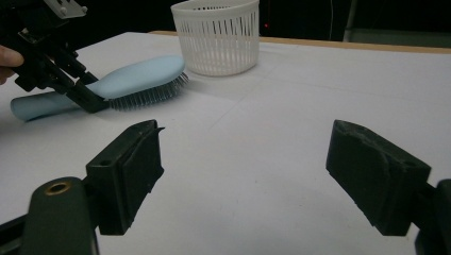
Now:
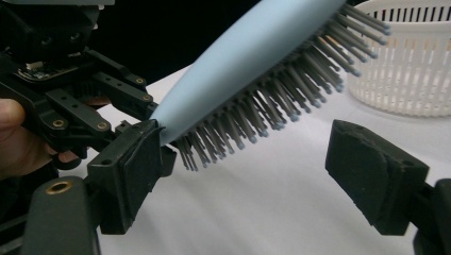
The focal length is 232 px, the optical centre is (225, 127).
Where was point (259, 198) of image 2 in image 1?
[96, 131]
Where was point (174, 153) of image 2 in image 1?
moved
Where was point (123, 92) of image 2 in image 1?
moved
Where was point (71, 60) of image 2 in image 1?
moved
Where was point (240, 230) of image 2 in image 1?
[75, 150]
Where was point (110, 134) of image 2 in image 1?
moved
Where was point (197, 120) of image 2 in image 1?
moved
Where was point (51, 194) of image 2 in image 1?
on the gripper
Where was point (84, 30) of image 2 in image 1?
moved
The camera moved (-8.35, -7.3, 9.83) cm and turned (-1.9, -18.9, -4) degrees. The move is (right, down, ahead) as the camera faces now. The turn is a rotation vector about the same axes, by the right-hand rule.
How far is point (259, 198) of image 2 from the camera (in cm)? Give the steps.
Same point in image 1: (96, 131)
Lens distortion: small
With the camera's turn undone = (96, 131) rotated by (1.9, 18.9, 4) degrees = (184, 118)
Disparity in y = 118 - 198 = -80 px
Pixels from centre = 118 - 127 = -9 px
Depth = (focal length × move down - pixels from centre × move ahead) / disparity = (232 × (-7.3) - (-9) × 9.83) / (-80) = (-1693.6 - (-88.47)) / (-80) = -1605.13 / (-80) = 20.1 cm
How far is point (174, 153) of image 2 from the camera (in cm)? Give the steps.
Same point in image 1: it moved, so can't triangulate
Depth ≈ 14.2 cm
